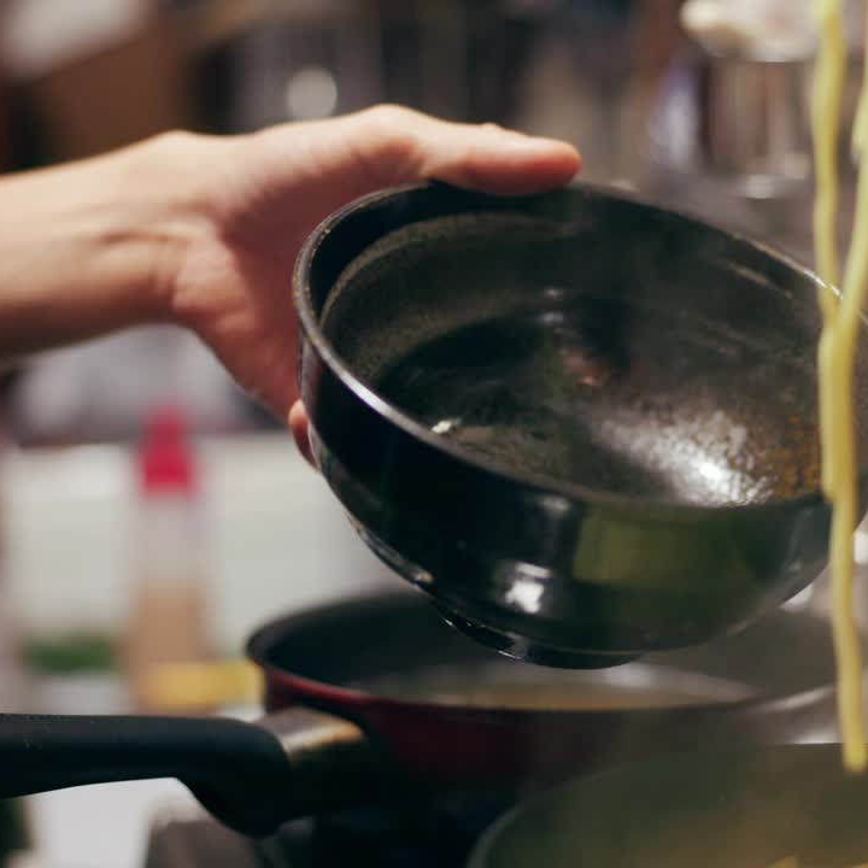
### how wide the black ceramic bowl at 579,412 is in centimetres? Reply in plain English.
18.5 cm or so.

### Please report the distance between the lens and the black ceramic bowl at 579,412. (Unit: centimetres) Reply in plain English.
Approximately 68.0 cm.

